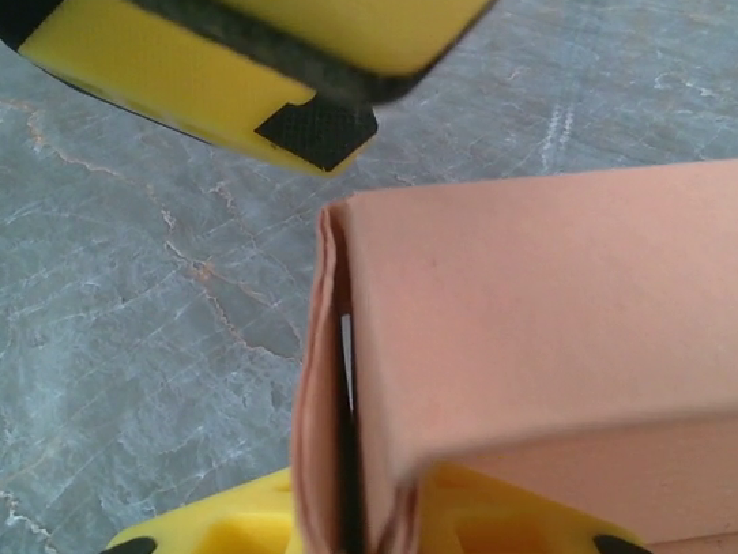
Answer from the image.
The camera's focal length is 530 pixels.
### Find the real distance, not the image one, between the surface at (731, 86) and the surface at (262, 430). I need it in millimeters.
335

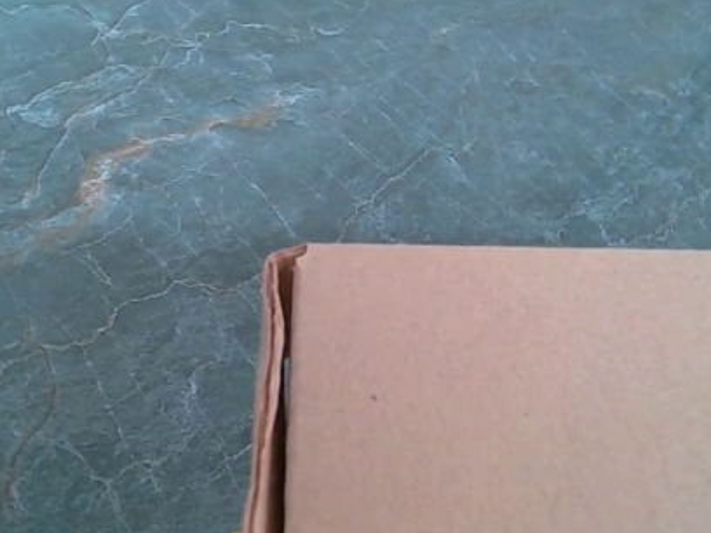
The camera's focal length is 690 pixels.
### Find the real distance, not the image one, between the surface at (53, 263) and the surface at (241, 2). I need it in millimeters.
140

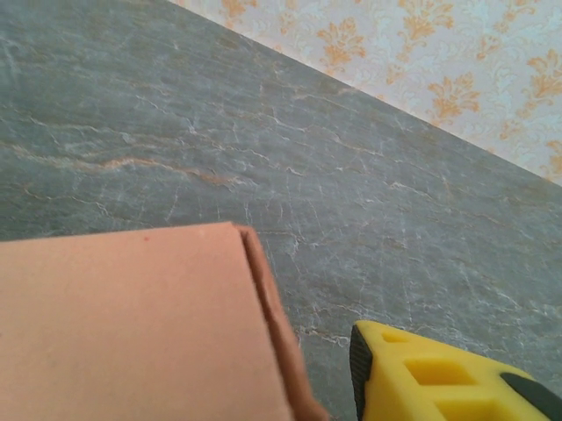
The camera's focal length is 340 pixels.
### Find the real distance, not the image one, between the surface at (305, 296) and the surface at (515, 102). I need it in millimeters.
336

